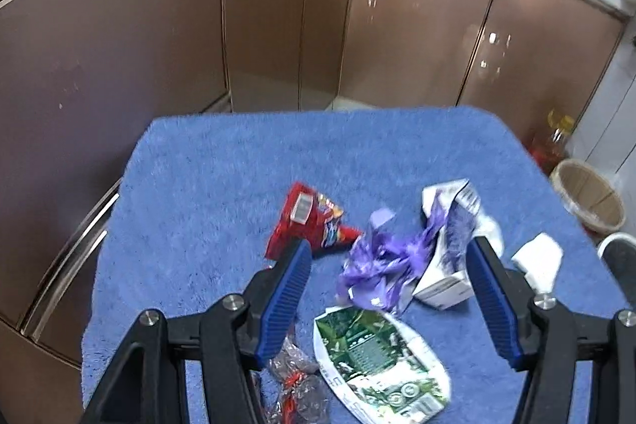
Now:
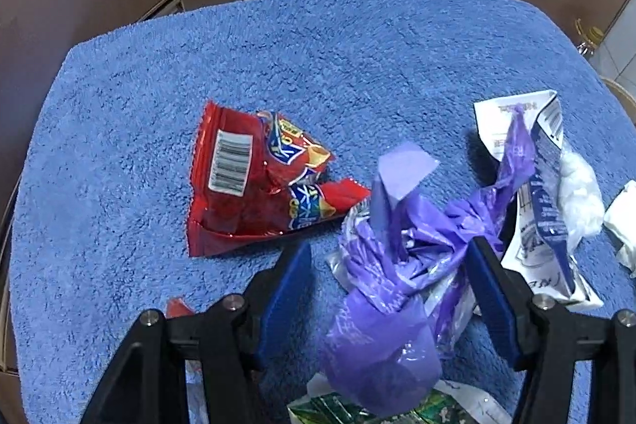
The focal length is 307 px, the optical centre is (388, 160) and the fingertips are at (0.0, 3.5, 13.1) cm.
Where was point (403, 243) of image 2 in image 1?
[379, 251]
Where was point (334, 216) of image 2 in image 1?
[344, 241]
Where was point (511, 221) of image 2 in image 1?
[434, 248]
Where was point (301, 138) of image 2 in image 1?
[329, 203]
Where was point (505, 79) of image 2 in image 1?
[453, 173]
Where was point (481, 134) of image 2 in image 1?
[424, 205]
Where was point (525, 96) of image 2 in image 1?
[451, 183]
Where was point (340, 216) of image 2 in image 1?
[348, 242]
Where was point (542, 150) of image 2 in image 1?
[460, 214]
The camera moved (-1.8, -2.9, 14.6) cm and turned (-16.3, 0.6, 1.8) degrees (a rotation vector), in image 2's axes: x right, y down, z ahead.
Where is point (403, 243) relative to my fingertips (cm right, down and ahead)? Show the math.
Same point in image 1: (379, 251)
Lens distortion: small
Corrected for the turn = (379, 251) rotated by (16.3, -0.6, -1.8) degrees = (378, 161)
Parallax in y = 161 - 243 = -82 px
Pixels from centre = 161 - 160 = 1 px
Depth = (focal length * move down - pixels from centre * move ahead) / parallax = (307 * (-2.9) - 1 * 14.6) / (-82) = (-890.3 - 14.6) / (-82) = -904.9 / (-82) = 11.0 cm
Right of the camera = (x - centre x) * depth / focal length = (403 - 388) * 11.0 / 307 = 0.5 cm
Down from the camera = (y - centre y) * depth / focal length = (243 - 160) * 11.0 / 307 = 3.0 cm
Offset = (right, down, depth) - fingertips = (0.5, 3.0, 11.0) - (0.0, 3.5, 13.1) = (0.5, -0.5, -2.1) cm
Between the fingers? yes
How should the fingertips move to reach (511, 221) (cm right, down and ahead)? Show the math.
Same point in image 1: (434, 248)
Lens distortion: small
Corrected for the turn = (434, 248) rotated by (16.3, -0.6, -1.8) degrees = (430, 157)
Parallax in x = 430 - 511 = -81 px
Pixels from centre = 430 - 388 = 42 px
Depth = (focal length * move right - pixels from centre * move ahead) / parallax = (307 * (-1.8) - 42 * 14.6) / (-81) = (-552.6 - 613.2) / (-81) = -1165.8 / (-81) = 14.4 cm
Right of the camera ~ 6.2 cm
Down from the camera ~ 3.1 cm
Offset = (right, down, depth) - fingertips = (6.2, 3.1, 14.4) - (0.0, 3.5, 13.1) = (6.2, -0.4, 1.3) cm
Between the fingers? no
